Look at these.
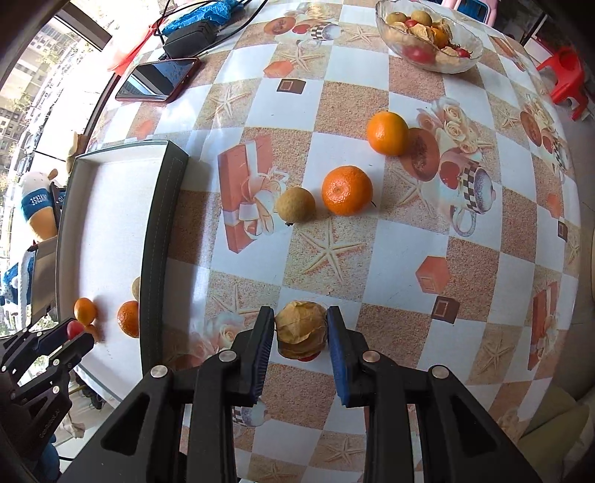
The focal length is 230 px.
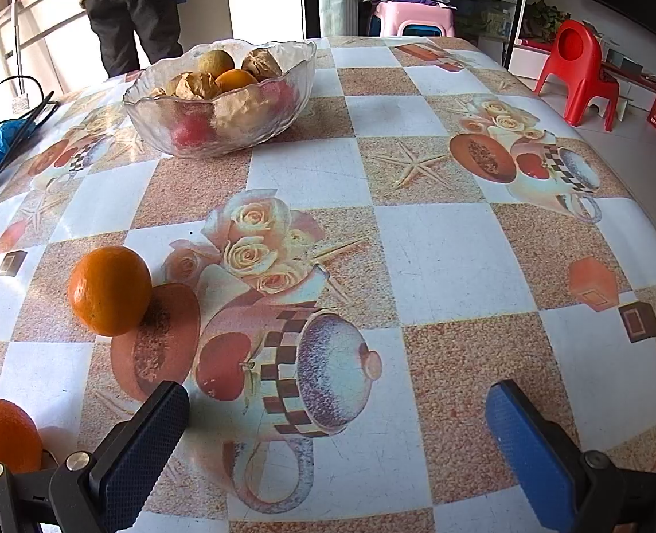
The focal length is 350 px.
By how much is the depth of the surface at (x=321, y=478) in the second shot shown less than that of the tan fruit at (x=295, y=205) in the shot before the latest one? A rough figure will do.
6 cm.
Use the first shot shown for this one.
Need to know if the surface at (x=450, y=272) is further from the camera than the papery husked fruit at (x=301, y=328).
Yes.
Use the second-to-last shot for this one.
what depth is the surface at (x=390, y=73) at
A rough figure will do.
Approx. 17 cm.
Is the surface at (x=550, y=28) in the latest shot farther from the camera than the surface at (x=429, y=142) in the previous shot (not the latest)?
Yes.
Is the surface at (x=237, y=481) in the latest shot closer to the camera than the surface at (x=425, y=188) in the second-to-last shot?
Yes.
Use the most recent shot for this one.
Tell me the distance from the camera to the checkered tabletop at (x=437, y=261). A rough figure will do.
Approx. 15 cm.
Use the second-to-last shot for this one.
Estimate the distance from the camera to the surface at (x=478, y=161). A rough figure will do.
Approx. 16 cm.
